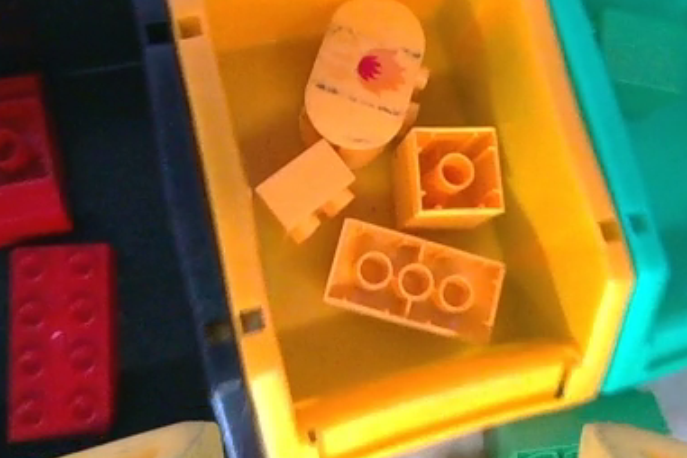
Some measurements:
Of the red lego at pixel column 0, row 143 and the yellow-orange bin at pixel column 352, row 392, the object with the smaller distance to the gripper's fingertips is the yellow-orange bin.
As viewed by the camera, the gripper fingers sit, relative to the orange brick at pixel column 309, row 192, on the right.
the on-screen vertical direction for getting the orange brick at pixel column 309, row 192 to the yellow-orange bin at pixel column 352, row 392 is down
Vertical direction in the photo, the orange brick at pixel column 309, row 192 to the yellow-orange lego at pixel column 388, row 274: down.
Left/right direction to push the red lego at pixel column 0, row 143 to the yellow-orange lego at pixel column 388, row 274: right.
